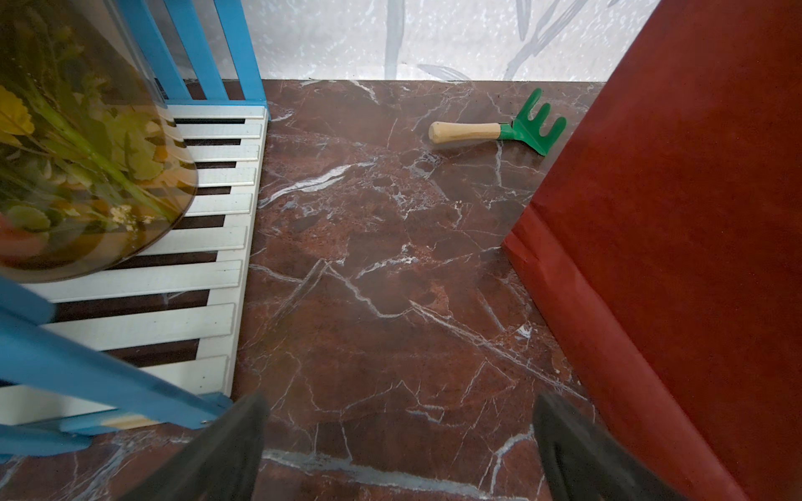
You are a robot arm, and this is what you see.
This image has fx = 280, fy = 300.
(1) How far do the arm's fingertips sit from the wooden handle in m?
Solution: 0.280 m
